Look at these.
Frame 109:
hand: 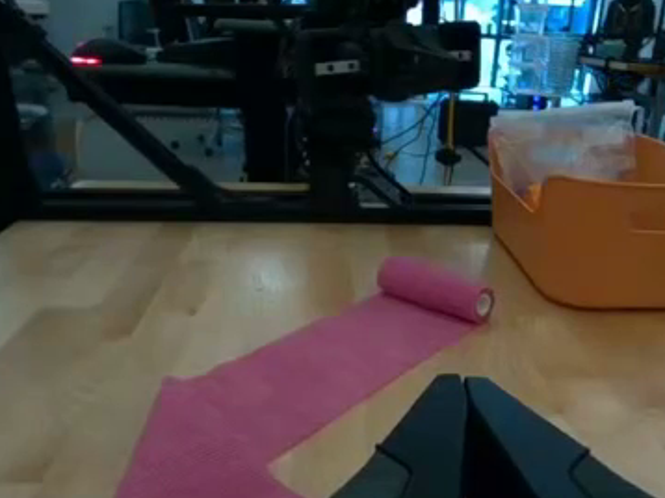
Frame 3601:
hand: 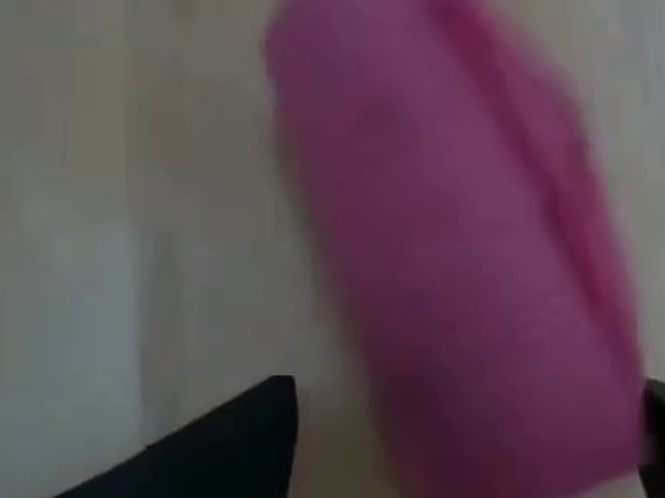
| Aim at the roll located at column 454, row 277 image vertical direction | up |
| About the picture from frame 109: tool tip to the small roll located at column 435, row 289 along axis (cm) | 38.1 |
